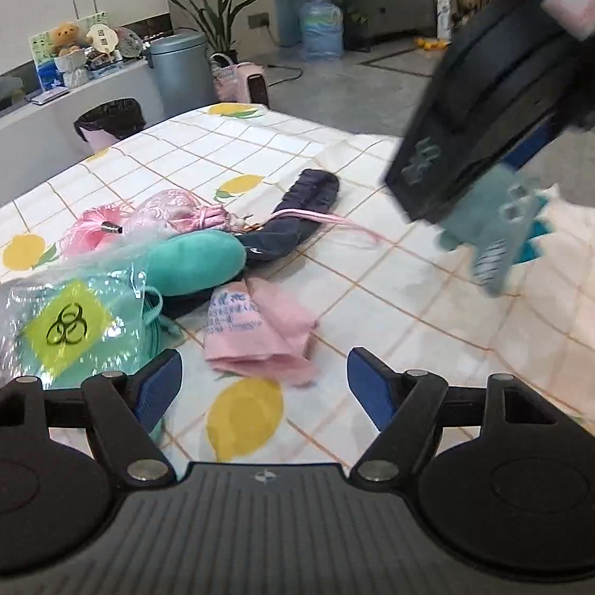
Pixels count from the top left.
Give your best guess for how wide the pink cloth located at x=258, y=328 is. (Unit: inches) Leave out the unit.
2.2
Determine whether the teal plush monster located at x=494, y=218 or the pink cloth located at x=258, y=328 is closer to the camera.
teal plush monster
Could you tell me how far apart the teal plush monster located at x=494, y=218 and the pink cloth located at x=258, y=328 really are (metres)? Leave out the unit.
0.130
